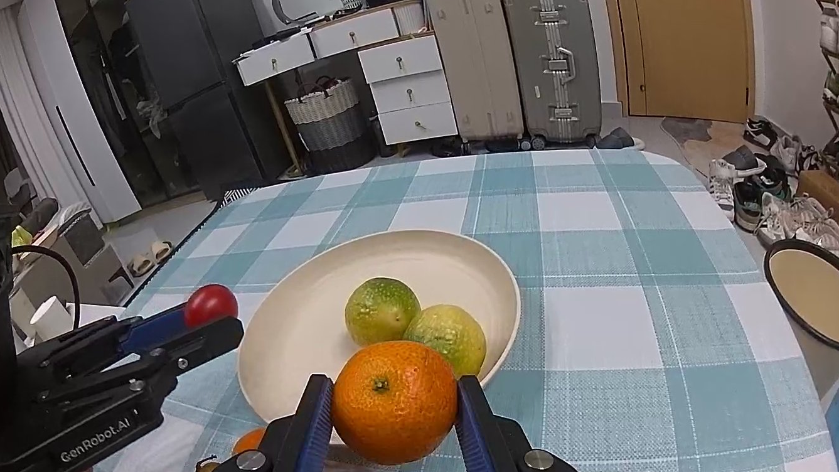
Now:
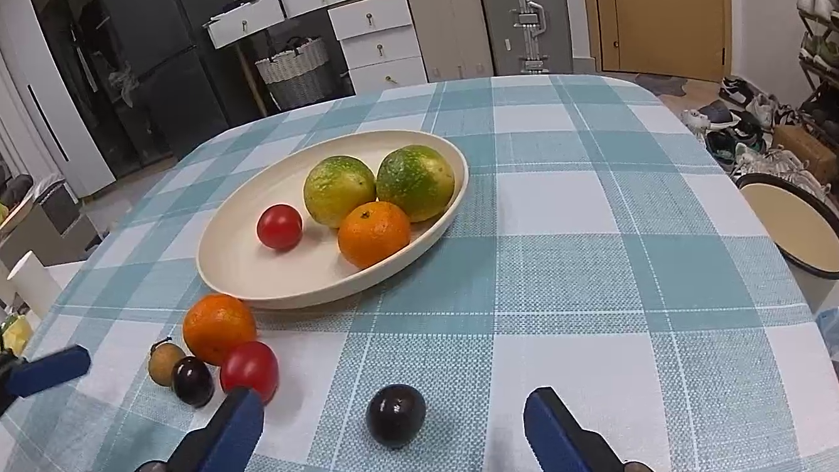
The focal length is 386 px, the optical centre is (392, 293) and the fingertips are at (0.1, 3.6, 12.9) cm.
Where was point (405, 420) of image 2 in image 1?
out of view
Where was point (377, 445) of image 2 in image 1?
out of view
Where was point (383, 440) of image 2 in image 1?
out of view
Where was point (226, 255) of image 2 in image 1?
[266, 366]
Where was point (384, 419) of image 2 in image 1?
out of view
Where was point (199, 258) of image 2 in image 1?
[240, 372]
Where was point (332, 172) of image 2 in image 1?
[371, 302]
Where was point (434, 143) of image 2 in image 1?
[478, 258]
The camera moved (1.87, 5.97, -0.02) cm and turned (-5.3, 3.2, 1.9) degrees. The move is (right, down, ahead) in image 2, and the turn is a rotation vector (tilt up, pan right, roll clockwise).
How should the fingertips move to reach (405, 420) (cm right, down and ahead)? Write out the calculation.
Same point in image 1: out of view, so can't triangulate
Depth by eye: about 14.6 cm
Right of the camera: about 0.5 cm
Down from the camera: about 5.0 cm
From the fingertips = (right, down, depth) - fingertips = (0.5, 5.0, 14.6) - (0.1, 3.6, 12.9) = (0.4, 1.4, 1.7) cm
Would the fingertips close on that exact spot? maybe
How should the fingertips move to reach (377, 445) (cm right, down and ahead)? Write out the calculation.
Same point in image 1: out of view, so can't triangulate
Depth by eye: about 15.8 cm
Right of the camera: about -0.7 cm
Down from the camera: about 6.6 cm
From the fingertips = (right, down, depth) - fingertips = (-0.7, 6.6, 15.8) - (0.1, 3.6, 12.9) = (-0.8, 3.0, 2.9) cm
Would the fingertips close on that exact spot? no
